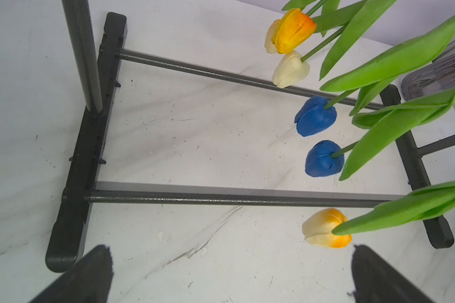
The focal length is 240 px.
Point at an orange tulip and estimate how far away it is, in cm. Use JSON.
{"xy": [291, 30], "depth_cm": 24.0}
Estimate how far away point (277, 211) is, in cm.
35.0
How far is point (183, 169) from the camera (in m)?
0.33
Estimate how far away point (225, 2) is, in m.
0.49
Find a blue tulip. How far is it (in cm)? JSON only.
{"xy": [320, 166], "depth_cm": 25.1}
